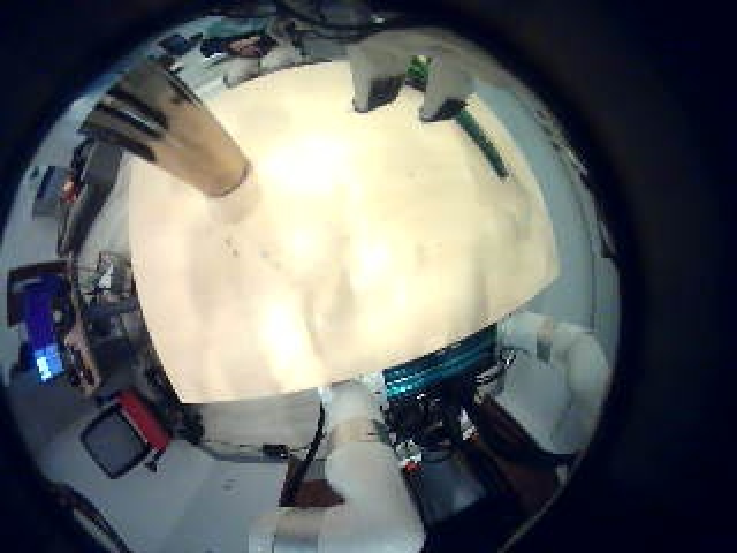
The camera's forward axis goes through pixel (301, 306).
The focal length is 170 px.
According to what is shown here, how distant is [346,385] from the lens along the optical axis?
31.3 cm

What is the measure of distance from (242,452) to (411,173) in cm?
222.9

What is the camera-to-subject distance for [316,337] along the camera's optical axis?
29.1 centimetres

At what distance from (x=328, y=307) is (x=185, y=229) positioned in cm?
31.8

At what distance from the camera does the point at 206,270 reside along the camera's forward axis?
0.29 metres

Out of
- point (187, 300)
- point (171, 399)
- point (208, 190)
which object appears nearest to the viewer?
point (208, 190)

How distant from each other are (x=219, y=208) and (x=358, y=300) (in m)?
0.30

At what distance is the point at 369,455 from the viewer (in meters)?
0.15

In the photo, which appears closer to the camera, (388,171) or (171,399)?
(388,171)

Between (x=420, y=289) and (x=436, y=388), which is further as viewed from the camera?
(x=436, y=388)

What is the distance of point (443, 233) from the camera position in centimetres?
23.1

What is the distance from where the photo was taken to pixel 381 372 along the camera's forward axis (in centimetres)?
31.8

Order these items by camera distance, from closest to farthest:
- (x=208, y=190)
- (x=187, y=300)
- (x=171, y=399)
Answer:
(x=208, y=190)
(x=187, y=300)
(x=171, y=399)

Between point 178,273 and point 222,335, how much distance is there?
0.524 ft

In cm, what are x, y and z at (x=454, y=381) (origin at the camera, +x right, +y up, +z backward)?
(37.5, -18.5, -31.6)

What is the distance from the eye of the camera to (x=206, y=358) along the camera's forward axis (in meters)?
0.33

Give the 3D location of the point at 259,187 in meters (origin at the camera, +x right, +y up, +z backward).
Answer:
(-0.077, 0.207, -0.256)

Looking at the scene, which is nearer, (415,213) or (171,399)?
(415,213)

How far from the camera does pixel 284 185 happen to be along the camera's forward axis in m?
0.25

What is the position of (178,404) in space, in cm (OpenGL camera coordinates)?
(-124.1, -96.9, -131.9)

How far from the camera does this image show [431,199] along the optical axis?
0.731 ft

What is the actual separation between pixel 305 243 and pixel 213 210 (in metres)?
0.19

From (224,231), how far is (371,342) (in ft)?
1.06
